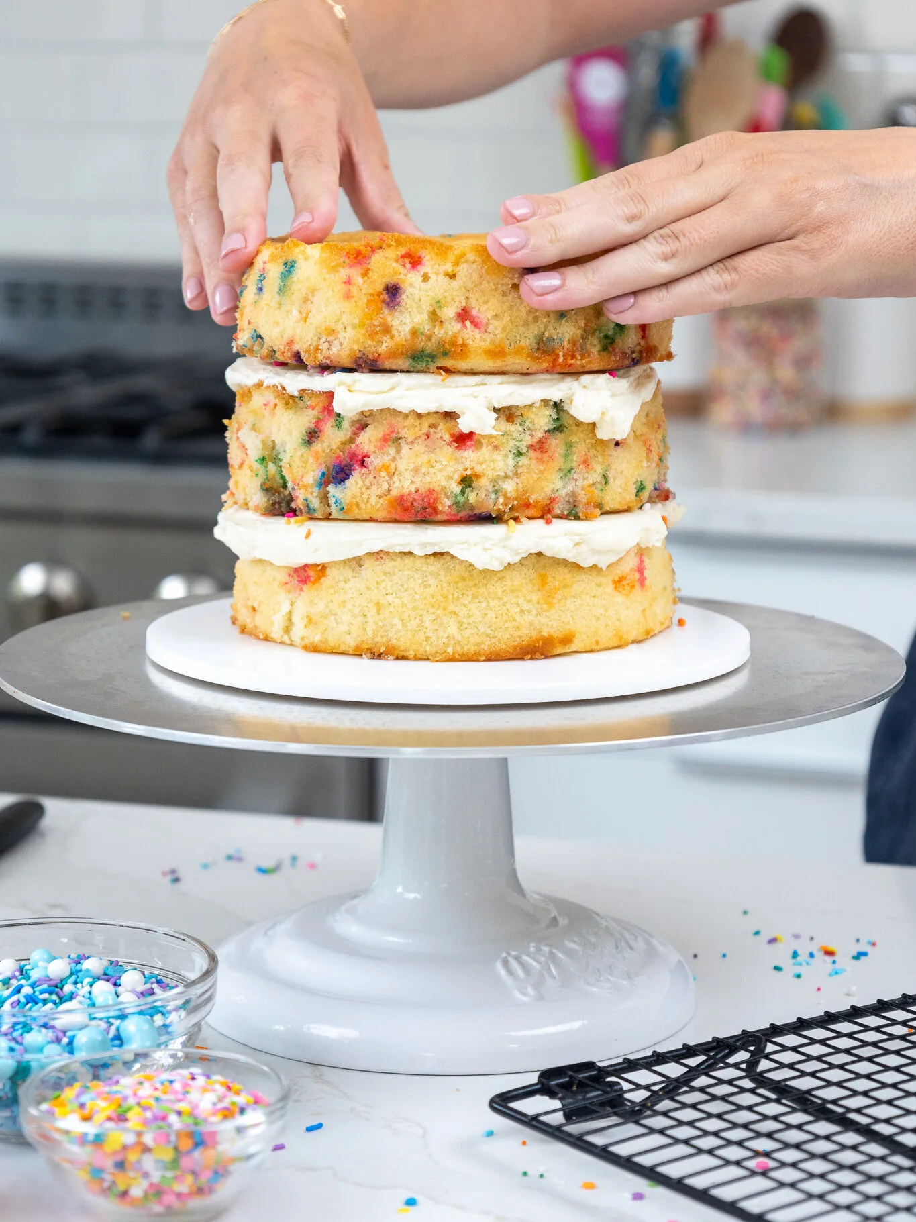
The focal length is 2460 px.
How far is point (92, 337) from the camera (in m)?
1.641
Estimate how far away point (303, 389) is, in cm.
84.5
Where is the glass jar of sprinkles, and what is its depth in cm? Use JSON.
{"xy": [767, 367], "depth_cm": 153.9}
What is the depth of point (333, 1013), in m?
0.828
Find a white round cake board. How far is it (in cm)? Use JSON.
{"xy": [445, 682], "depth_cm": 81.0}
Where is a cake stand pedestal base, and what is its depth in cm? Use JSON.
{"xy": [448, 952], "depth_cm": 84.9}
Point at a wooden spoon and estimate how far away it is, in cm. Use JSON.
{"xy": [722, 90], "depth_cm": 151.5}
